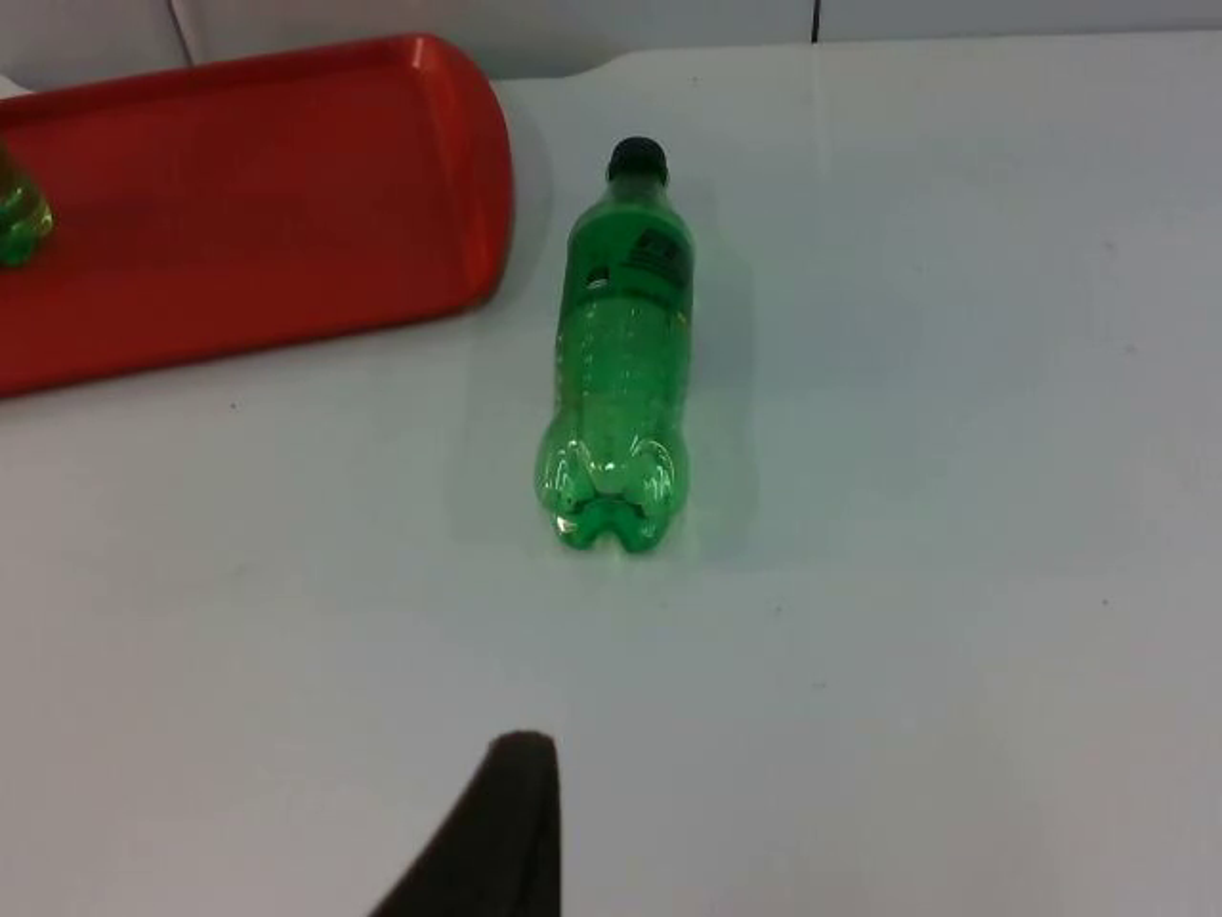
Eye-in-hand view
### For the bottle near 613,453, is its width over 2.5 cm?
Yes.

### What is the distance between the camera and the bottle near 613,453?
45.5 cm.

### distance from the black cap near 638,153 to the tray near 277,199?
20.8 cm.

